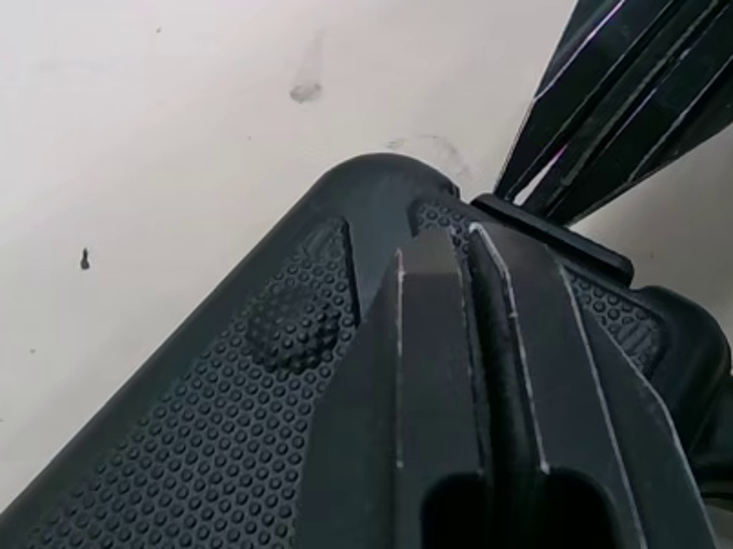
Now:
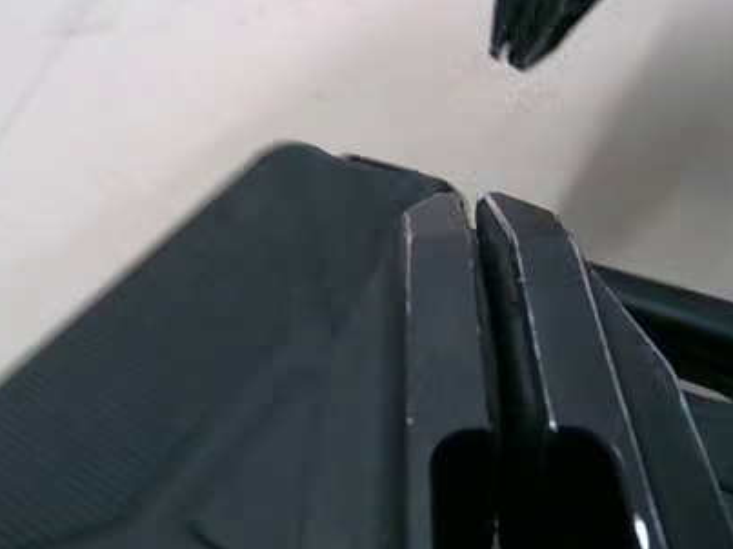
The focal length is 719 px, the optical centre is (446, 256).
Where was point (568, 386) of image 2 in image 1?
on the gripper
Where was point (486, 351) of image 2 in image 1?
on the gripper
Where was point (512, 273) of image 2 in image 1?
on the gripper
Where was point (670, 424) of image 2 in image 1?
on the gripper
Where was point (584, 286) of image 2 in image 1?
on the gripper
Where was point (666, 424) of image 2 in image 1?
on the gripper
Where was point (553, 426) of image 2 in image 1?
on the gripper
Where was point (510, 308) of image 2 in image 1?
on the gripper
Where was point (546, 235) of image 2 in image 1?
on the gripper
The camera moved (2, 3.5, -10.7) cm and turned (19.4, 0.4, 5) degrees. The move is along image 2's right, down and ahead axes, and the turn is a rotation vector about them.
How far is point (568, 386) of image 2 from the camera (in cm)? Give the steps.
Match in image 1: it moves with the camera, so can't triangulate
Depth by eye ≈ 6.1 cm
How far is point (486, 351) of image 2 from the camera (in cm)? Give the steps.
Match in image 1: it moves with the camera, so can't triangulate
Depth by eye ≈ 6.5 cm
